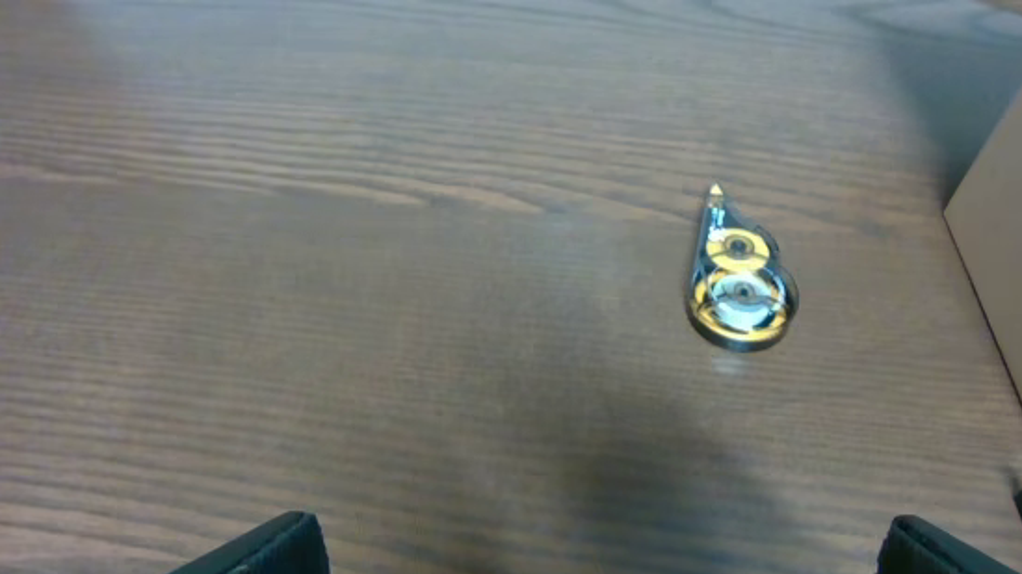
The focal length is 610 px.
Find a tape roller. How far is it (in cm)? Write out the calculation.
Location: (744, 294)
Edge pixels: (693, 260), (793, 281)
Apparent size = √((793 − 693)² + (281 − 260)²) = 102 px
Physical size ≈ 4.5 cm
Distance = focal length × physical size / apparent size = 610 × 4.5 / 102 = 26.9 cm
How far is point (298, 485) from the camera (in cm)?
21.3
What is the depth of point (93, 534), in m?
0.201
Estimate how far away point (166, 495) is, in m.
0.210
